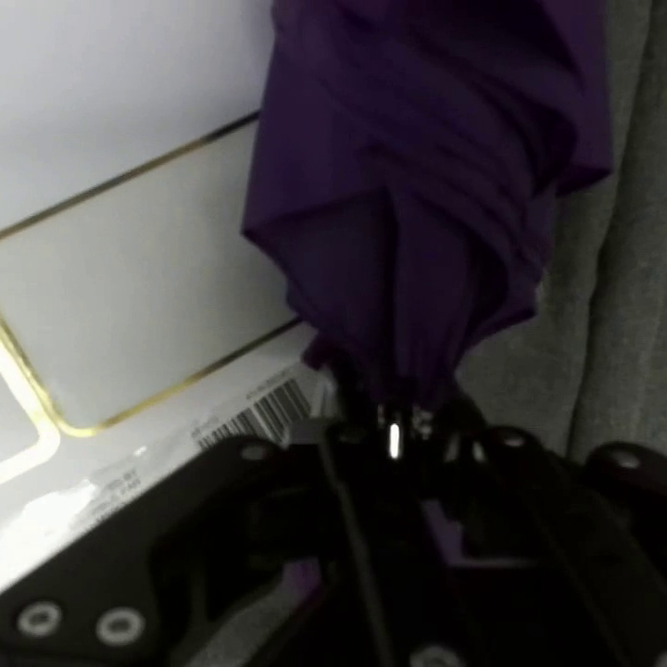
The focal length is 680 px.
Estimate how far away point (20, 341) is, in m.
0.165
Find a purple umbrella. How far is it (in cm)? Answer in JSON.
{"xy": [422, 167], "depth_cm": 13.6}
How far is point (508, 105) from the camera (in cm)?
13.6
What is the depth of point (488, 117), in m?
0.136
